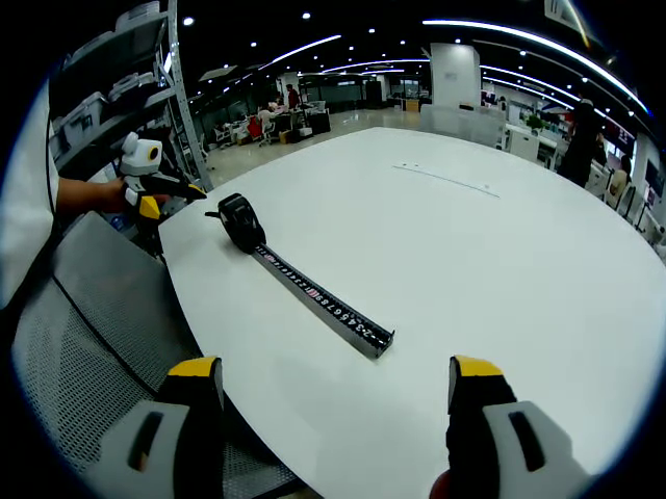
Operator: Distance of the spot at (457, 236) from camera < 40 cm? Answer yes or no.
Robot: Yes
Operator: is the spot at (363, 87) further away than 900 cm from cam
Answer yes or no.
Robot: No
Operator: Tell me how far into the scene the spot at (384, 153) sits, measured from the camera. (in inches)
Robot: It's about 25.4 in away.
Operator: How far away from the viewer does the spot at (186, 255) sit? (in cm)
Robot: Looks like 35.8 cm.
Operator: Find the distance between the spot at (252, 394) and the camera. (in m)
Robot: Somewhere near 0.172 m.
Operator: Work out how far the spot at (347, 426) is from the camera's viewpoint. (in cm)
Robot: Approximately 14.5 cm.
